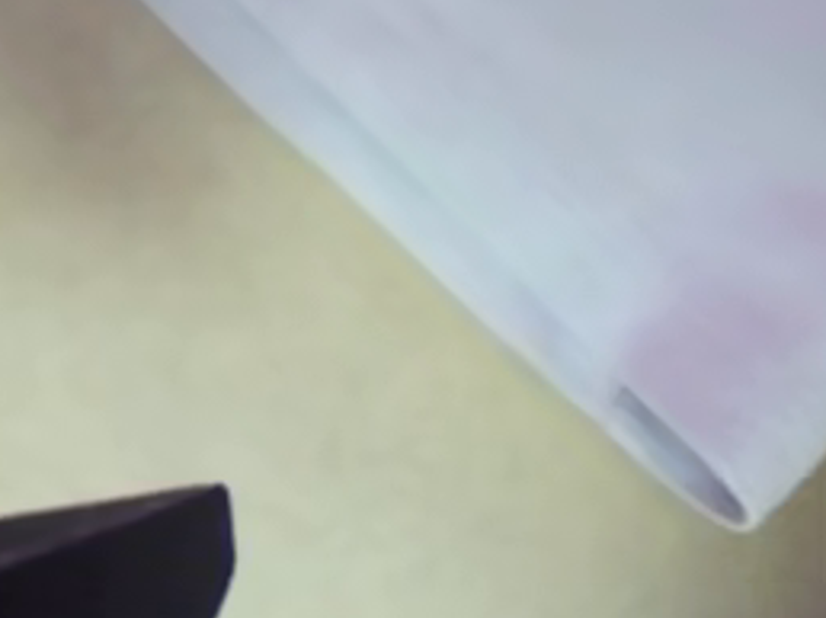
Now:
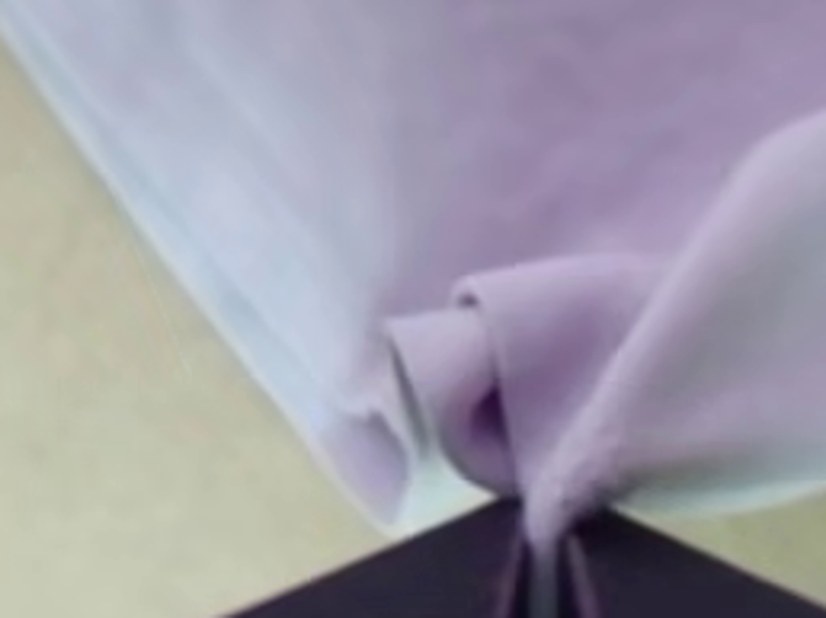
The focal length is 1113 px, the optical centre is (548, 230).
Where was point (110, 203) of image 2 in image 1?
out of view
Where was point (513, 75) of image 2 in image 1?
out of view
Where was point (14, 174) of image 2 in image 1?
out of view
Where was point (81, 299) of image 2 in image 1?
out of view
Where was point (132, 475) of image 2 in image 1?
out of view
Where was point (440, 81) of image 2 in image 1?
out of view
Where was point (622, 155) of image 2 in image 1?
out of view
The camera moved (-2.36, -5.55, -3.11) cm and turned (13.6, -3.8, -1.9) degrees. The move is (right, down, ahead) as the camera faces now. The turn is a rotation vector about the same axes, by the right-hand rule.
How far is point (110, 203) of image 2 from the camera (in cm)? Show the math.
Match in image 1: out of view, so can't triangulate
Depth ≈ 18.1 cm
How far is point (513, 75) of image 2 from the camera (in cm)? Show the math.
Match in image 1: out of view, so can't triangulate
Depth ≈ 19.4 cm
